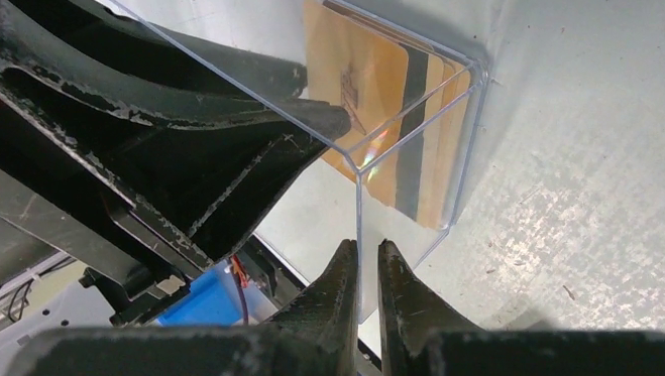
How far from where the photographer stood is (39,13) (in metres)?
0.14

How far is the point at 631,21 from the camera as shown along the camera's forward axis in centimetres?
9.8

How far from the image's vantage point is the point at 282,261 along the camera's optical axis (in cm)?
43.9

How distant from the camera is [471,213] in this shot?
18.2 cm

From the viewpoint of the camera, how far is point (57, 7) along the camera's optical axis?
0.14 meters

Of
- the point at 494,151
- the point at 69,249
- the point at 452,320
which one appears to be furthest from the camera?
the point at 494,151

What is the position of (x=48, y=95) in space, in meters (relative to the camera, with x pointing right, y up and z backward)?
(-0.062, 0.020, -0.102)

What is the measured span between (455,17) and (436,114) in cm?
3.7

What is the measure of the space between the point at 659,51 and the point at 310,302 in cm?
10.0

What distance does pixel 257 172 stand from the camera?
16.6 centimetres

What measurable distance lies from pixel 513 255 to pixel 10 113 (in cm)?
17.1

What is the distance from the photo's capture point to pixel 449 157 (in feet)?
0.56

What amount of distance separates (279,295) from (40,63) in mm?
431

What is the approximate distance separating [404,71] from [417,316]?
105 mm

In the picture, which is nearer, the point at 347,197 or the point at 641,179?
the point at 641,179

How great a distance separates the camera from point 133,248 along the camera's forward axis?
145 mm

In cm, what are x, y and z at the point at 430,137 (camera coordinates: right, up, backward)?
(3.9, 2.0, -17.0)

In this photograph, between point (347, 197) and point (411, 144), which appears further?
point (347, 197)

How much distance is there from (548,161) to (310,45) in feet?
0.38

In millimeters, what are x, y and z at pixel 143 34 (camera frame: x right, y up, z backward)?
(-65, 53, -156)

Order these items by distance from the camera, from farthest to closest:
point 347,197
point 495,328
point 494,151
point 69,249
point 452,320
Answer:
point 347,197, point 495,328, point 494,151, point 69,249, point 452,320

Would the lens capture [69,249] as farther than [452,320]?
Yes

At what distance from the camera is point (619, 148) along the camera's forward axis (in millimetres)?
117
